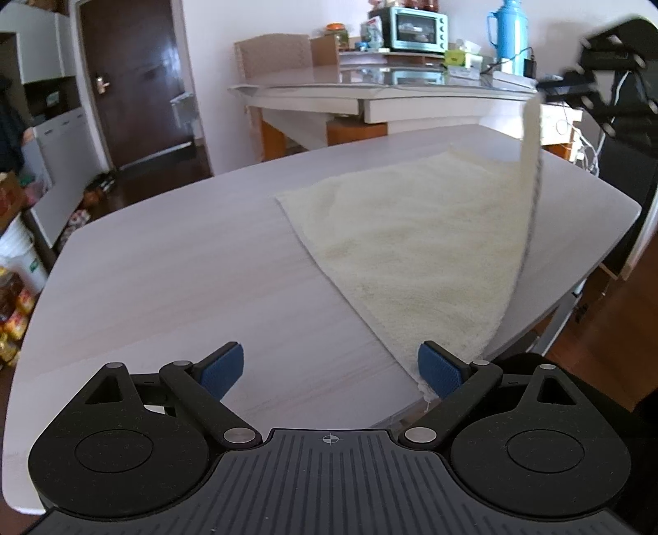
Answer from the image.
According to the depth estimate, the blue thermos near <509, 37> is 71.0 cm from the camera.
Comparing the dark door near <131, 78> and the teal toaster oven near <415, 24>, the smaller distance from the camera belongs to the teal toaster oven.
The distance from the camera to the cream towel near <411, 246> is 23.8 cm.
